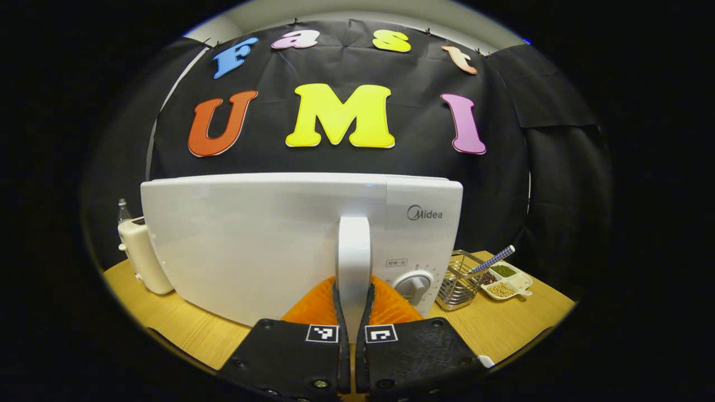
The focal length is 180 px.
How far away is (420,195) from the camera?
0.136 metres

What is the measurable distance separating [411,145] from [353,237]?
0.513 metres

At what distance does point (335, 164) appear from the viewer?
52.3 centimetres

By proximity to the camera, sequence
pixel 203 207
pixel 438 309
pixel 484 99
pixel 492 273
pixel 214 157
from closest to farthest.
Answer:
pixel 203 207 → pixel 438 309 → pixel 492 273 → pixel 214 157 → pixel 484 99

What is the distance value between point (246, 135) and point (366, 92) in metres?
0.442

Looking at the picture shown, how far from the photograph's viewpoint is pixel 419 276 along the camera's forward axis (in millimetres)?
147

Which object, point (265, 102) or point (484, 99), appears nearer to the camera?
point (265, 102)

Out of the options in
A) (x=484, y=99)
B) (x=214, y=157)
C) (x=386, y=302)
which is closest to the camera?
(x=386, y=302)

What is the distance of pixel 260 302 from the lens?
142mm

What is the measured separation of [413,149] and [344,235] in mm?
510

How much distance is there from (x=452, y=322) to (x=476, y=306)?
75 mm

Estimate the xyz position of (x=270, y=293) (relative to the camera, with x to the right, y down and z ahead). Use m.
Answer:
(-0.084, 0.101, 0.141)

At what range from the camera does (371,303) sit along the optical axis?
9.8cm

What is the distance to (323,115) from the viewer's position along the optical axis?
0.505 meters

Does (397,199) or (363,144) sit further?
(363,144)

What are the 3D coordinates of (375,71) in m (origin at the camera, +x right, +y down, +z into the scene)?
(0.075, -0.576, 0.503)

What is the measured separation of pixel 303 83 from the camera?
1.587ft

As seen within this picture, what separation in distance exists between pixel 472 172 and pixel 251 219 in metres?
0.695

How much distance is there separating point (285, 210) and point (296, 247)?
0.117ft

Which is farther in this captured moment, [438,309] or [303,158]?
[303,158]

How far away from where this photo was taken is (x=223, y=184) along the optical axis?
0.123 meters

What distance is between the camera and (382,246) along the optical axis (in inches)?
5.54

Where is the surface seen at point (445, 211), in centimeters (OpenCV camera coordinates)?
(7.8, 0.7, 14.0)
